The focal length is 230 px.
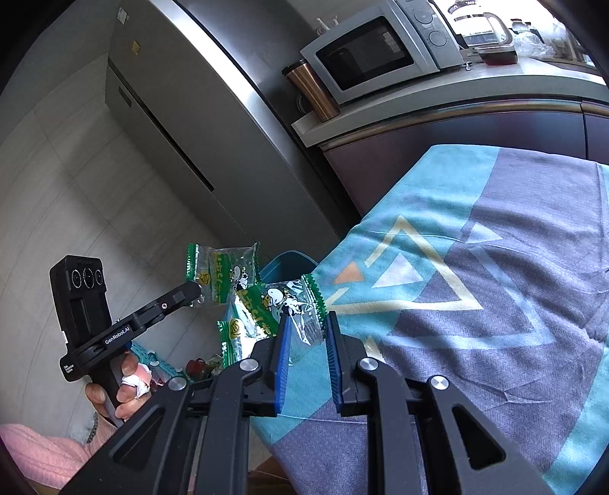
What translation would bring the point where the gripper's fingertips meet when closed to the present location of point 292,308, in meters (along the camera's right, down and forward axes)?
(-0.009, -0.011, 0.000)

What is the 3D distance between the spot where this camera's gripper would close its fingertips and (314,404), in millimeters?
77

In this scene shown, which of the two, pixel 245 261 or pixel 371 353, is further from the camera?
pixel 245 261

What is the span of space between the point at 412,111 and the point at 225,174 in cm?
66.9

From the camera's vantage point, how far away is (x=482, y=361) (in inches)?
4.18

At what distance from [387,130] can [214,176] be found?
674mm

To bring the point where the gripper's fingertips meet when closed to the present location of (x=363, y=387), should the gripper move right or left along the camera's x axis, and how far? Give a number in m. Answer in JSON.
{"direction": "right", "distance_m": 0.018}

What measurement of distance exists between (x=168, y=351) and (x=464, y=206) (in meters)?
1.552

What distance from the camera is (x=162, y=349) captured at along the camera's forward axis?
1171 mm

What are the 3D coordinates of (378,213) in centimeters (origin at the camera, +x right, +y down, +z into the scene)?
(8.9, -6.2, 27.5)

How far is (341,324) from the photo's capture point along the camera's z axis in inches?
7.88

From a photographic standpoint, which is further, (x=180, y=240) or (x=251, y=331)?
(x=180, y=240)

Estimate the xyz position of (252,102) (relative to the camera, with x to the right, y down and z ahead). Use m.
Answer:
(-0.144, -0.433, 0.512)

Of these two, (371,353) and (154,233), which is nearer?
(371,353)

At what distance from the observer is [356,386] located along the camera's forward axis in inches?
2.65

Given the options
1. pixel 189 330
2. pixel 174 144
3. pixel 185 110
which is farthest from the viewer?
pixel 189 330

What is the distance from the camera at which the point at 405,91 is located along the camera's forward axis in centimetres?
38.9

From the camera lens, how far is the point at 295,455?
13.0cm

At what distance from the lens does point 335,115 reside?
1.841ft

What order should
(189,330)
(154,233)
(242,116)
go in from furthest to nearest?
1. (189,330)
2. (154,233)
3. (242,116)

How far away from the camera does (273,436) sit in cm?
15.1

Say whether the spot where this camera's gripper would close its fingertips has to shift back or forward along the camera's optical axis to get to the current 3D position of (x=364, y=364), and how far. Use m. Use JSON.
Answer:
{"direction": "back", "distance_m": 0.056}

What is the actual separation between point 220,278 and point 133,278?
1.253 metres

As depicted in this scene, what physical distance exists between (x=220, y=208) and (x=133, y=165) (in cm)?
67.7

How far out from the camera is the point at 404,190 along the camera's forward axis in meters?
0.276

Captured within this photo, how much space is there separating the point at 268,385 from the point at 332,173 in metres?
0.733

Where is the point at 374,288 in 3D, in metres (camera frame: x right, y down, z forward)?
(0.061, 0.022, 0.205)
